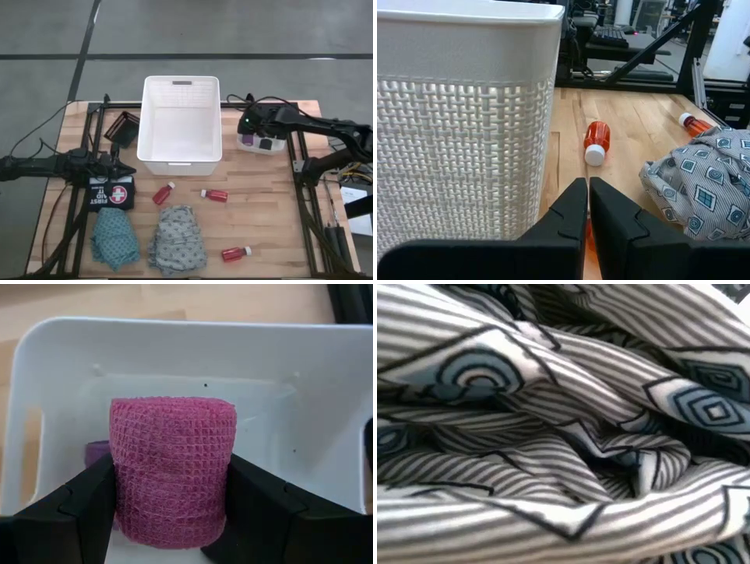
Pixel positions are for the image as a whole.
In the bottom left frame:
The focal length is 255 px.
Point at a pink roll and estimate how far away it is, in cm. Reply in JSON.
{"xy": [172, 470], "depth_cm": 8.6}
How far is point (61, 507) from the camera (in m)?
0.061
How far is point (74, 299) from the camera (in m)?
0.218
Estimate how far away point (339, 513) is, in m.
0.058
